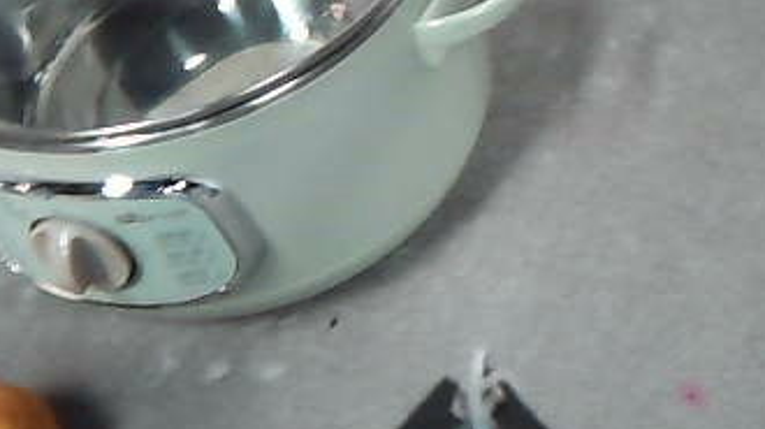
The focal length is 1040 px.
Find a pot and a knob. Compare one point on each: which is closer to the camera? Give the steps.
Pot: pixel (177, 22), depth ≈ 53.2 cm
Knob: pixel (84, 260), depth ≈ 39.2 cm
Comparison: 39.2 < 53.2
Answer: knob
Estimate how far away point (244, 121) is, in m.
0.366
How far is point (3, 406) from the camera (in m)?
0.411
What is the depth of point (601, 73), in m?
0.530
